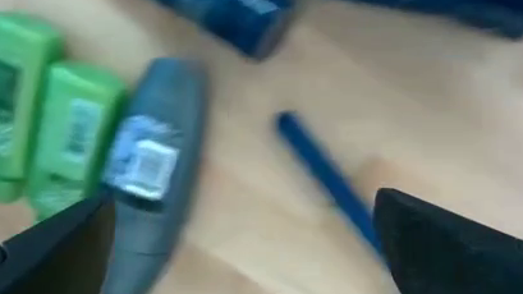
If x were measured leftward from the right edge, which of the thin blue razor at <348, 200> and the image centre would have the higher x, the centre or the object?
the centre
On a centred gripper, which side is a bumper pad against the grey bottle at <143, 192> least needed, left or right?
right
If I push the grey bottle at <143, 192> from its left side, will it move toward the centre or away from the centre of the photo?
toward the centre
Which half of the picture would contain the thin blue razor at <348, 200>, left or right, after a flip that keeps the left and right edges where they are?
right
